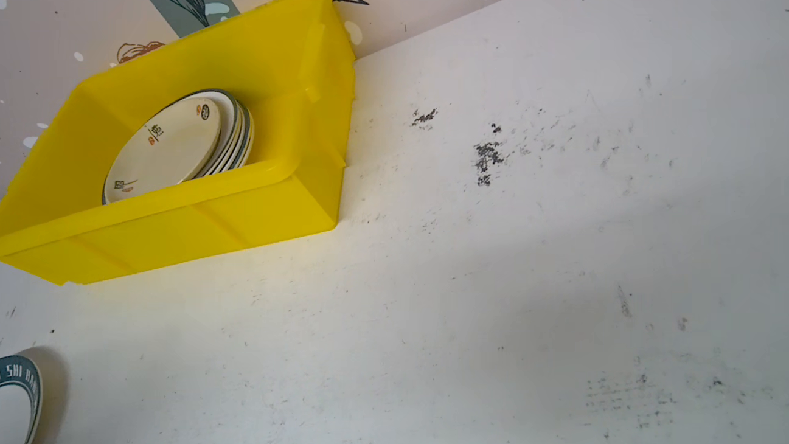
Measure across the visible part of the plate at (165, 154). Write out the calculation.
True size: about 16.1 cm
Edge pixels: (105, 198), (226, 106)
Size in the image = sqrt((226 - 105)^2 + (198 - 106)^2) = 152 px
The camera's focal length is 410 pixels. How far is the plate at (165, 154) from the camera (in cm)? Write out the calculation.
Distance = focal length * true size / size in the image = 410 * 16.1 / 152 = 43.4 cm
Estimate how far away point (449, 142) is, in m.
0.39
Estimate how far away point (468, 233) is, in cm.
33.2
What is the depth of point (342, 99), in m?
0.43
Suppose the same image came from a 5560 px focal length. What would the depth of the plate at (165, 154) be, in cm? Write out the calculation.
Distance = focal length * true size / size in the image = 5560 * 16.1 / 152 = 588.9 cm
